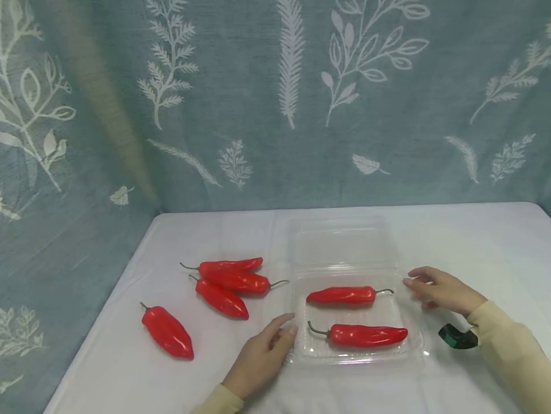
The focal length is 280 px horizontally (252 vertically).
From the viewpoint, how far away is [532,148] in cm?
55.3

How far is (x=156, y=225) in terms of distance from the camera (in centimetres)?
74.9

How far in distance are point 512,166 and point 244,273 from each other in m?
0.660

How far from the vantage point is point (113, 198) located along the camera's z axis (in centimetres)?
58.8

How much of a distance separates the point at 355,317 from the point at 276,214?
33.0 cm

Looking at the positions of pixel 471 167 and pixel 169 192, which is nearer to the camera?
pixel 471 167

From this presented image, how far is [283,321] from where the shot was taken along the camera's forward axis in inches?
18.44

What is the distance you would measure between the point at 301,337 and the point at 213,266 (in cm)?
22.7

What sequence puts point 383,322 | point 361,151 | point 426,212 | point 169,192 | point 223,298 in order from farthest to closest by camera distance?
point 169,192 → point 426,212 → point 361,151 → point 223,298 → point 383,322

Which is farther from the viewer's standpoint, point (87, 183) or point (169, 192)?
point (169, 192)

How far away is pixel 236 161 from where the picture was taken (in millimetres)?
644

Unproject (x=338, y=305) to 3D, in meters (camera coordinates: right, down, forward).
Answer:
(0.117, 0.203, 0.519)

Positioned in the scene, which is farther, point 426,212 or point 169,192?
point 169,192

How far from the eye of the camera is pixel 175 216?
0.773m

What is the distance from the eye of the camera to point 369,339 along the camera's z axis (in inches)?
17.76

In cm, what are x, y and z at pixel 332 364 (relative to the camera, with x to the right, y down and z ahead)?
(9.3, 28.4, 45.6)

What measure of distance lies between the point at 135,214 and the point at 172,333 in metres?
0.314

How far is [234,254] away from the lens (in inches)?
24.71

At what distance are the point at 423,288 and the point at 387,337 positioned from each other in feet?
0.353

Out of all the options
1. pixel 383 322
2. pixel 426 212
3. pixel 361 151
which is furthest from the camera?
pixel 426 212

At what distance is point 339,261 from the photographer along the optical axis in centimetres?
57.9

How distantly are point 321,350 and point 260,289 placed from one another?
0.161 m

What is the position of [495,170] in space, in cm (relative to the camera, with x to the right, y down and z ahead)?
(51.7, -9.5, 60.6)
